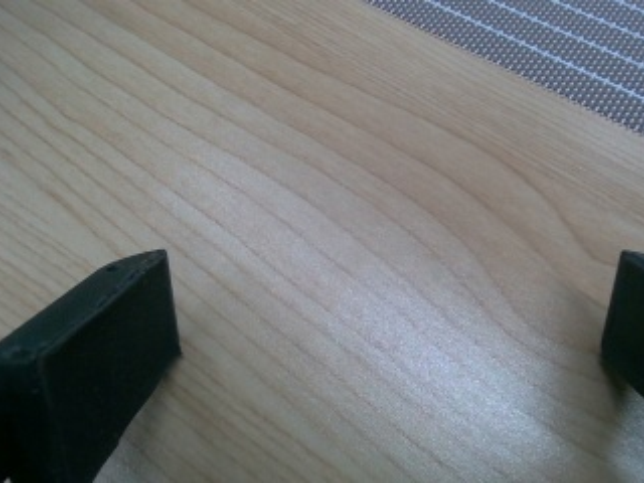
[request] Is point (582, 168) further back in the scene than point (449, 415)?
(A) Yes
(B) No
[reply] A
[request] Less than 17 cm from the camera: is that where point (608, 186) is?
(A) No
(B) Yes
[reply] B
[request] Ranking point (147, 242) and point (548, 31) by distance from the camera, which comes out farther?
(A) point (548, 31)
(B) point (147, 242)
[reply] A
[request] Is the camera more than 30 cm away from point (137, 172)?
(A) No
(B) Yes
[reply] A
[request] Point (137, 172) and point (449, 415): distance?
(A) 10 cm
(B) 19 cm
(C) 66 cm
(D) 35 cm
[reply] A
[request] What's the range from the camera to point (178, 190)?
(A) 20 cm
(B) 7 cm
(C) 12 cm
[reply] C
